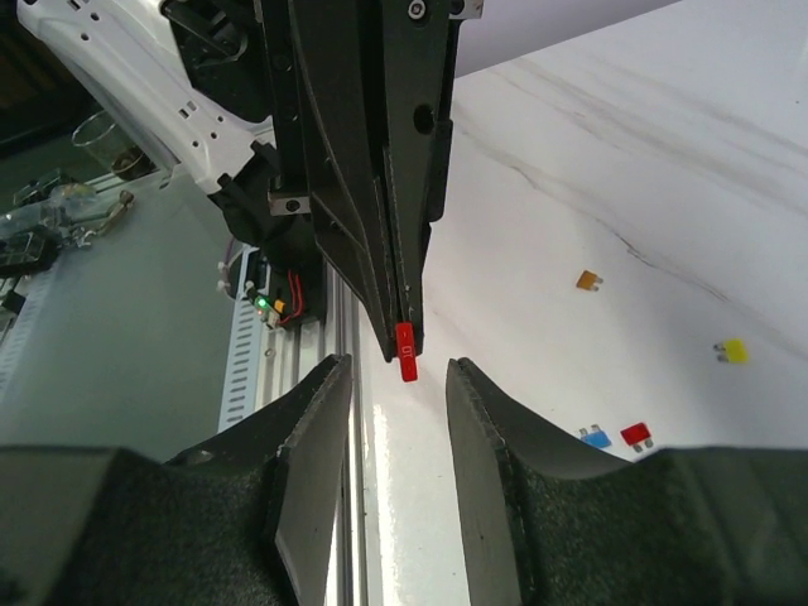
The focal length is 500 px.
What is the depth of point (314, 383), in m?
0.115
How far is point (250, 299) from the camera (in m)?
0.576
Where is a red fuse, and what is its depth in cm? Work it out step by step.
Pixel: (405, 335)
Edge pixels: (403, 322), (410, 381)
Apparent size = sqrt((410 - 403)**2 + (381 - 322)**2) = 59 px
Actual size ~ 2.1 cm
Distance = focal length * actual size / apparent size = 500 * 2.1 / 59 = 17.8 cm
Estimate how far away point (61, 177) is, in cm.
83.6
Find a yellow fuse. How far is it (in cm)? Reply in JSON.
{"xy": [734, 352], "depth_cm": 38.7}
